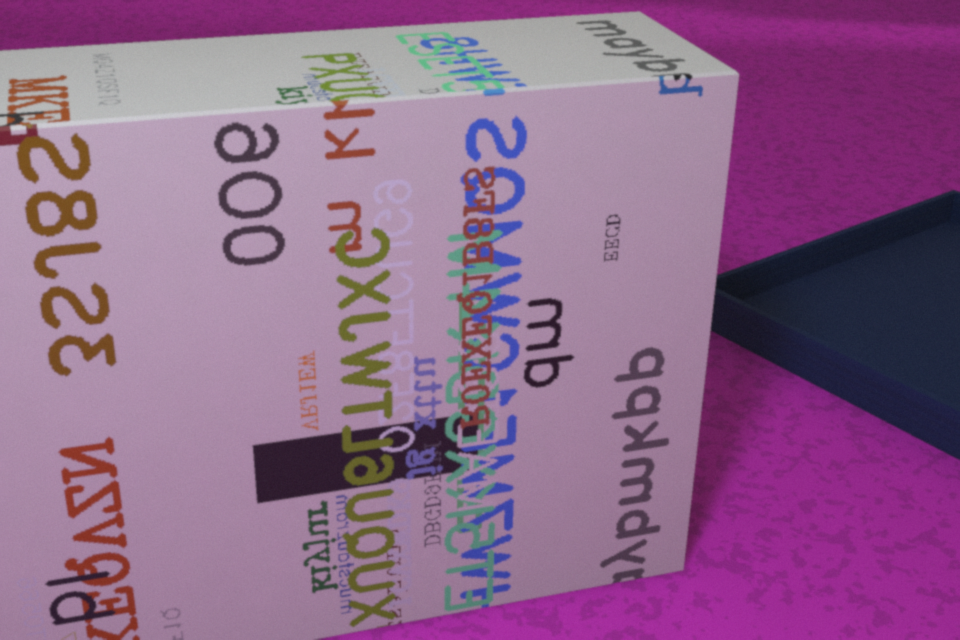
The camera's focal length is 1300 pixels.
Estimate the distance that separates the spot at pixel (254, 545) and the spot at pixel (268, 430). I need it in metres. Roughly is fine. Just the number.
0.04

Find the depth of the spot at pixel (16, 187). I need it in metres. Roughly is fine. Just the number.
0.28

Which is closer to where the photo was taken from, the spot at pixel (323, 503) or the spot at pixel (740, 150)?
spot at pixel (323, 503)

